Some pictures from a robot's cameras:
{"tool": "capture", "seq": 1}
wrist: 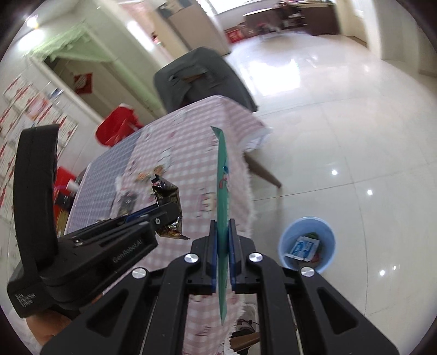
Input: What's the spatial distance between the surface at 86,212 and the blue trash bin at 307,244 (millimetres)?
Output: Roughly 1049 mm.
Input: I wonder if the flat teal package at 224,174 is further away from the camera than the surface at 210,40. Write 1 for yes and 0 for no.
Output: 0
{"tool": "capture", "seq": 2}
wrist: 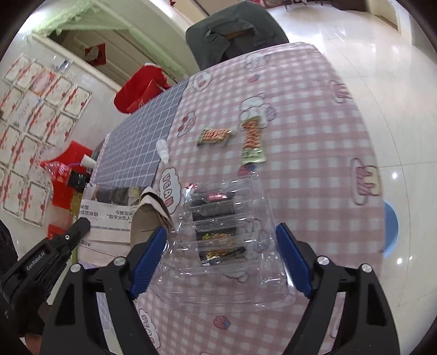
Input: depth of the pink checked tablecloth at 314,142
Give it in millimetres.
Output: Roughly 184 mm.
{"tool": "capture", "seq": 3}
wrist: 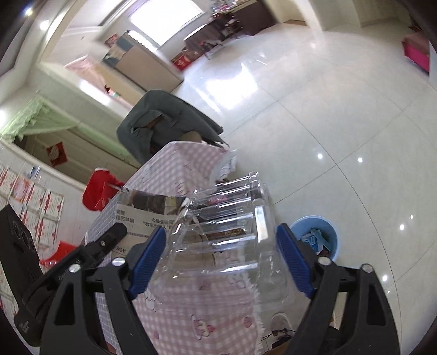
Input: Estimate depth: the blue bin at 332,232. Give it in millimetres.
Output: Roughly 548 mm.
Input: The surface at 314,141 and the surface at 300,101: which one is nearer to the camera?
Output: The surface at 314,141.
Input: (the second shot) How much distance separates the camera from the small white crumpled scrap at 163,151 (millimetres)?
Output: Roughly 328 mm.
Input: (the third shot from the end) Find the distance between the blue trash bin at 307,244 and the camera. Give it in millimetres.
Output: Roughly 688 mm.
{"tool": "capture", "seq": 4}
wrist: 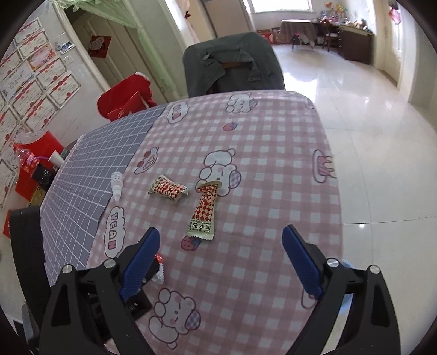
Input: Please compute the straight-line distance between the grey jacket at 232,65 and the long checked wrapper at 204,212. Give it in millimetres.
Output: Roughly 878 mm.
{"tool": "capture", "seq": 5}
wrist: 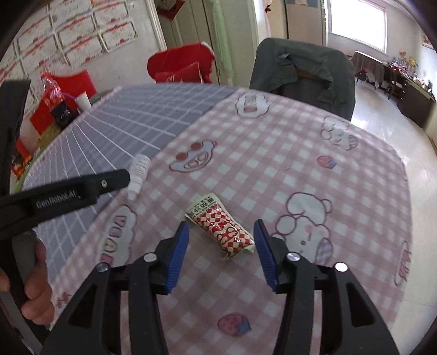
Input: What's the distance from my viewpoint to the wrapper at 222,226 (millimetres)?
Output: Roughly 142 mm.
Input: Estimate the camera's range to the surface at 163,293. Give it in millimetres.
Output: Roughly 62 mm.
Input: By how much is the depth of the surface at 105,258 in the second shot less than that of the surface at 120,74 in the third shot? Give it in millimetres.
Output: 2298 mm.
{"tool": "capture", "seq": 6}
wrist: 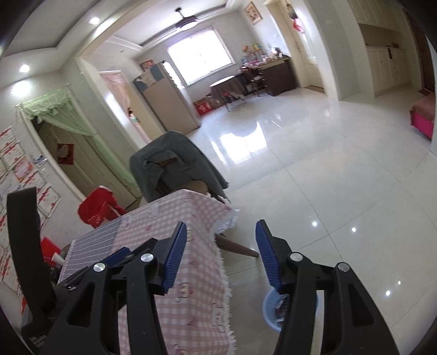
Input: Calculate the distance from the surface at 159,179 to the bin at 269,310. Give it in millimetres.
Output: Roughly 1127 mm.
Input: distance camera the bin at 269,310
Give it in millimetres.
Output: Roughly 567 mm.
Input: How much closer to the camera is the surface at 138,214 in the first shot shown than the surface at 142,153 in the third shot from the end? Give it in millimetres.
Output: 177 mm.
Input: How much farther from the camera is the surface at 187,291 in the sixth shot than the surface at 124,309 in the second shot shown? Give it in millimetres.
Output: 244 mm.
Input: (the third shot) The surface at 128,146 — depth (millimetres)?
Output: Roughly 1045 mm.
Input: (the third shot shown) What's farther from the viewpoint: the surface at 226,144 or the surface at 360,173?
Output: The surface at 226,144.
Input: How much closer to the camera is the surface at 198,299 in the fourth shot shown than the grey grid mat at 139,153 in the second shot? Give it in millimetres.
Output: 280 mm.
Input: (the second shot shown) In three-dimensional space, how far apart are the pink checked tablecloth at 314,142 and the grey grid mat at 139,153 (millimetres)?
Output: Roughly 426 mm.
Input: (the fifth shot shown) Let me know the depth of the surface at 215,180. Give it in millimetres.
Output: Roughly 188 mm.
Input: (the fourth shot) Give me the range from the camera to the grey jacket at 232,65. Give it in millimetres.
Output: Roughly 753 mm.
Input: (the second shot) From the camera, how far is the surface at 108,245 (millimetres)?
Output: Roughly 162 mm.
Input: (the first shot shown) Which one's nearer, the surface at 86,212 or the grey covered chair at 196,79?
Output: The surface at 86,212.
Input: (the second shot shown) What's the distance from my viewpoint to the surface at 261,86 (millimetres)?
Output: Roughly 266 mm.
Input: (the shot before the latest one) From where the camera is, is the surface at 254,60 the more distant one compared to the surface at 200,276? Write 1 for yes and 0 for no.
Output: 1
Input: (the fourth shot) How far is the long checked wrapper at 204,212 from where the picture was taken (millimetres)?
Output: Roughly 201 mm.
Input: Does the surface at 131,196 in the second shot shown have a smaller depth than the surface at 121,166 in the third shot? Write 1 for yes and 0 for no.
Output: 1
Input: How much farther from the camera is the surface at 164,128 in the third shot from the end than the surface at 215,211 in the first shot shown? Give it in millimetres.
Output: 78 mm.
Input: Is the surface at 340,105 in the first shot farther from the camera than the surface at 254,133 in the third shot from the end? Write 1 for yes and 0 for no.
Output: 1
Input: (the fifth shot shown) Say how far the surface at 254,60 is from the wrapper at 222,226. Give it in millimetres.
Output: Roughly 2102 mm.
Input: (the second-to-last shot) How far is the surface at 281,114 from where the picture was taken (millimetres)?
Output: Roughly 245 mm.
